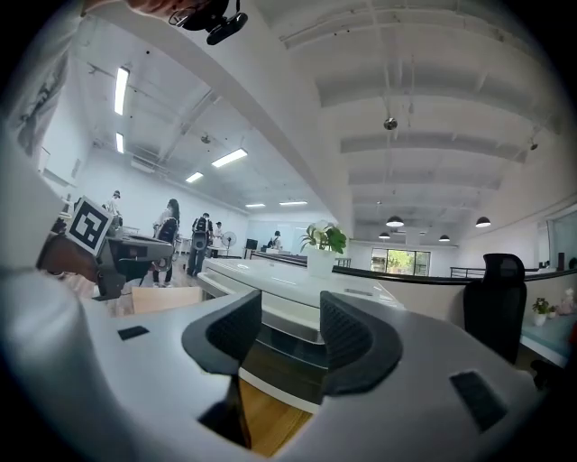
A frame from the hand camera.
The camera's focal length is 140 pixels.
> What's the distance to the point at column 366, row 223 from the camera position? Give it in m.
5.45 m
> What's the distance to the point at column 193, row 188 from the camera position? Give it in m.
5.07 m
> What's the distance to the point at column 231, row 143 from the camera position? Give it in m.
3.28 m
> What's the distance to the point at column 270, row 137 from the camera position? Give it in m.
1.25 m
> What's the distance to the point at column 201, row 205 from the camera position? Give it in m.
5.32 m
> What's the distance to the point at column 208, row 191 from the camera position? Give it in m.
5.57 m
